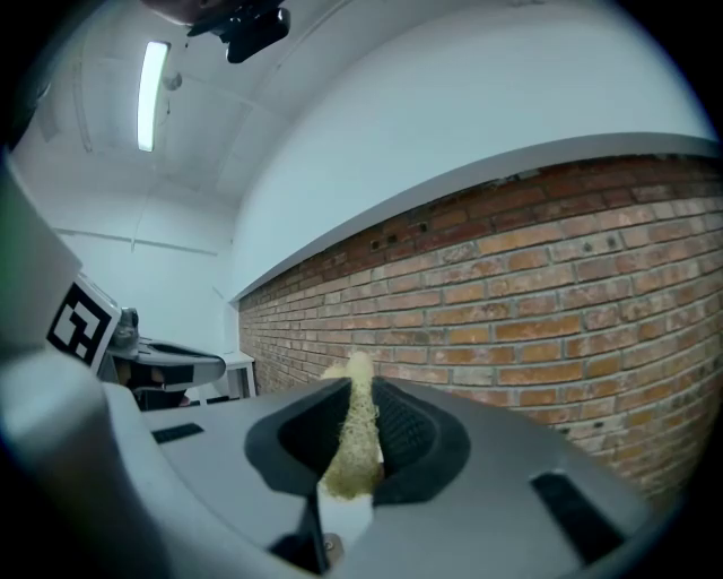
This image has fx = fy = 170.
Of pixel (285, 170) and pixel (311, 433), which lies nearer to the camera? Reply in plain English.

Comparing how far pixel (285, 170) and pixel (311, 433) are from the camera, the nearer is pixel (311, 433).

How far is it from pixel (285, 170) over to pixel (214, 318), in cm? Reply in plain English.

The distance of pixel (285, 170) from pixel (214, 318) is about 203.5 cm.

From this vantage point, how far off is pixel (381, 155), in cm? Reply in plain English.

The depth at pixel (381, 155) is 47.4 cm.

